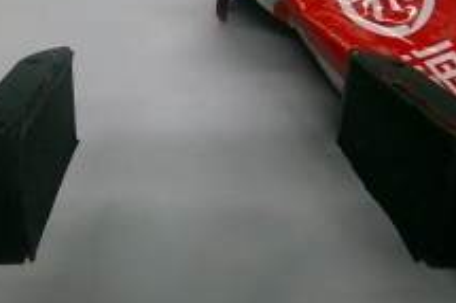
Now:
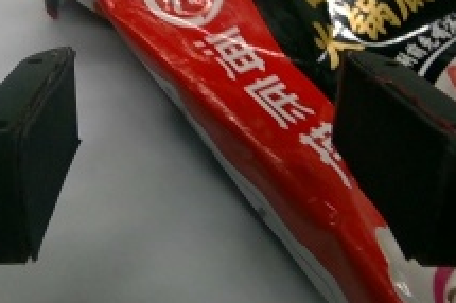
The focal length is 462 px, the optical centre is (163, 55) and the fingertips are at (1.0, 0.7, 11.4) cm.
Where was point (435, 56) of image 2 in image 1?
out of view
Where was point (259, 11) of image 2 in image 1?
out of view
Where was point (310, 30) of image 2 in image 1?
out of view
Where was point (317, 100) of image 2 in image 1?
out of view
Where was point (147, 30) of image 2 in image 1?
[347, 36]
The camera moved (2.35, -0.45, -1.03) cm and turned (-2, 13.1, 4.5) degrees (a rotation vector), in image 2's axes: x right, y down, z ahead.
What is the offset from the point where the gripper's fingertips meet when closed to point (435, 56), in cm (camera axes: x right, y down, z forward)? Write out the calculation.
In image 1: out of view, so can't triangulate
Depth ≈ 15.5 cm
Right of the camera = (x − centre x) × depth ÷ focal length = (435 − 163) × 15.5 ÷ 462 = 9.1 cm
Down from the camera = (y − centre y) × depth ÷ focal length = (56 − 55) × 15.5 ÷ 462 = 0.0 cm
Offset = (right, down, depth) − fingertips = (9.1, 0.0, 15.5) − (1.0, 0.7, 11.4) = (8.1, -0.7, 4.1) cm
Is that point where the fingertips would close? no
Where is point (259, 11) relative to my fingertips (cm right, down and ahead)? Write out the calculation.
In image 1: out of view, so can't triangulate
Depth ≈ 15.2 cm
Right of the camera = (x − centre x) × depth ÷ focal length = (259 − 163) × 15.2 ÷ 462 = 3.2 cm
Down from the camera = (y − centre y) × depth ÷ focal length = (11 − 55) × 15.2 ÷ 462 = -1.4 cm
Offset = (right, down, depth) − fingertips = (3.2, -1.4, 15.2) − (1.0, 0.7, 11.4) = (2.2, -2.1, 3.8) cm
Is that point where the fingertips would close? no
